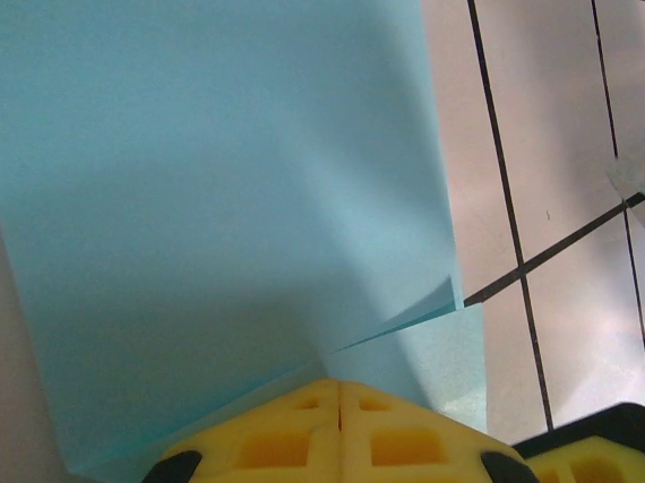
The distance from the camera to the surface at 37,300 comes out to 0.066 m.
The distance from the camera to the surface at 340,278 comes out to 0.101 m.
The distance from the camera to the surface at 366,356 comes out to 0.104 m.
